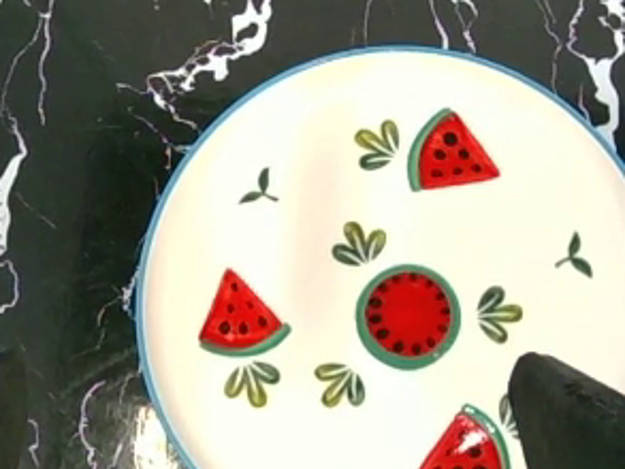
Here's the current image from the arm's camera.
Edge to edge, how wide is the watermelon plate in metres?
0.041 meters.
Depth of the watermelon plate from the viewer in metres?
0.334 meters.
